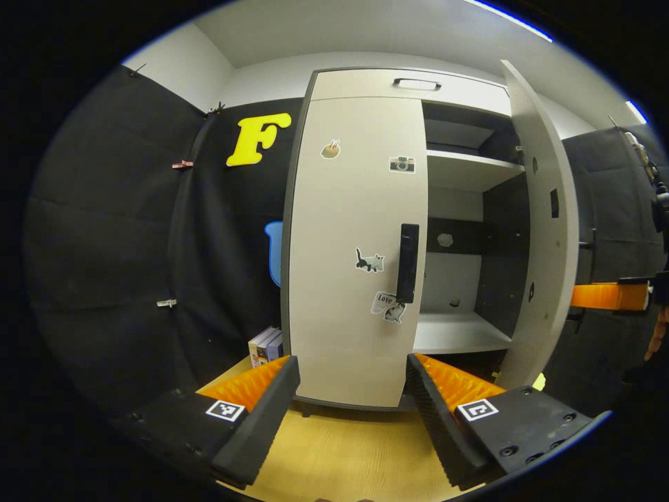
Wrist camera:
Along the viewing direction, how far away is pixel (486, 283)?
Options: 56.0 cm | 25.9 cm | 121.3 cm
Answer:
56.0 cm
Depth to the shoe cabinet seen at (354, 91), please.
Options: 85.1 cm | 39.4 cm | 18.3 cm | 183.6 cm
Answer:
39.4 cm
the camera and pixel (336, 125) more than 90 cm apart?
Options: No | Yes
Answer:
No
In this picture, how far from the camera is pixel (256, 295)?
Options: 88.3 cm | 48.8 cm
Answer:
88.3 cm
